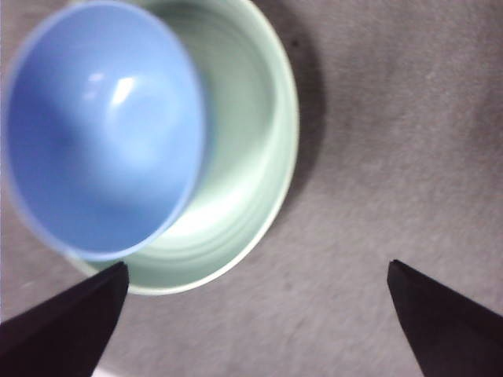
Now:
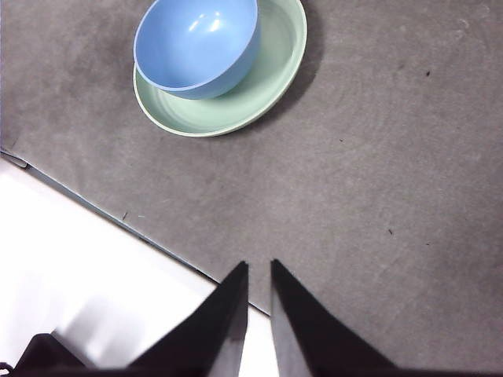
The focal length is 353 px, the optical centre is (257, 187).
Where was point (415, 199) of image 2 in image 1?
[312, 238]
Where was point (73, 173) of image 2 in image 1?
out of view
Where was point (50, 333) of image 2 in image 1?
out of view
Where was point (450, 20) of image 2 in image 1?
out of view
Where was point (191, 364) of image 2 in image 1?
on the gripper
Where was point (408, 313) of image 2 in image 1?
out of view
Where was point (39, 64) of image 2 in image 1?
out of view
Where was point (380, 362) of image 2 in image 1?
on the gripper
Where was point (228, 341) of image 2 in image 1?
on the gripper
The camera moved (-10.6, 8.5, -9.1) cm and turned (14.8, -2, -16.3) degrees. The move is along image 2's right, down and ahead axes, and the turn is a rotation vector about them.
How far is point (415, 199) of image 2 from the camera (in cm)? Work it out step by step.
Match in image 1: (312, 238)
Lens distortion: small
Corrected for the turn = (312, 238) rotated by (-14.8, 2, 16.3) degrees = (298, 353)
Shift in y = 353 - 199 = 154 px
Pixels from centre = 353 - 187 = 166 px
Depth = (focal length * move down - pixels from centre * move ahead) / shift = (353 * 8.5 - 166 * (-9.1)) / 154 = (3000.5 - (-1510.6)) / 154 = 4511.1 / 154 = 29.3 cm
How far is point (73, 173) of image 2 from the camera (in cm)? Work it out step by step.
Match in image 1: out of view, so can't triangulate
Depth by eye: about 41.9 cm
